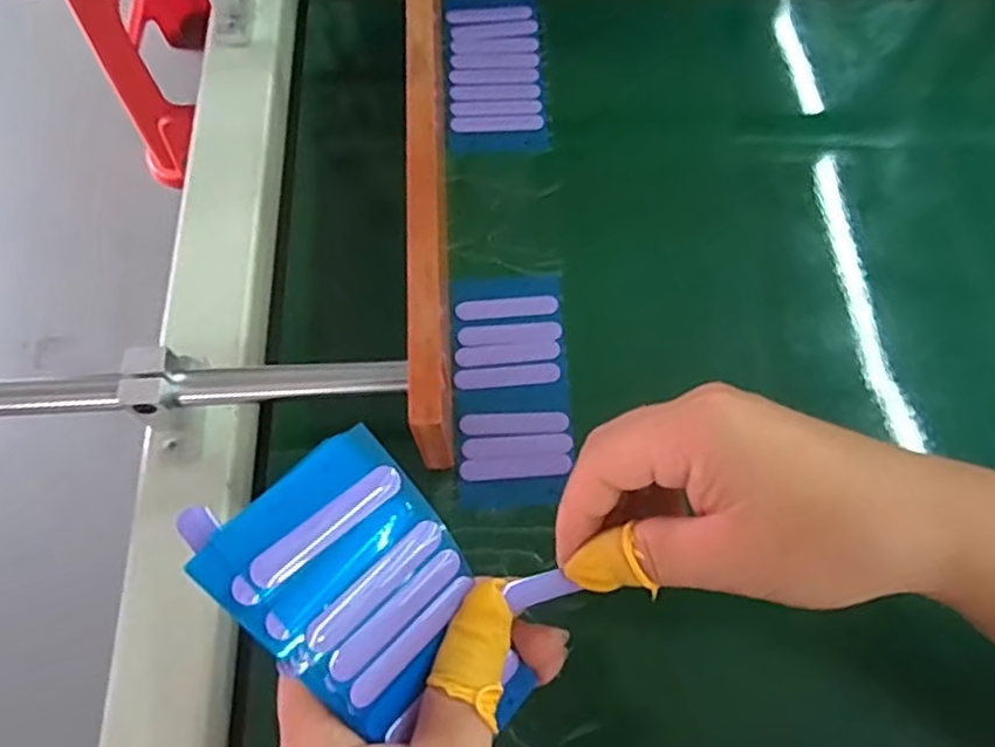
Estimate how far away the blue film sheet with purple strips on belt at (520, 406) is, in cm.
36.1
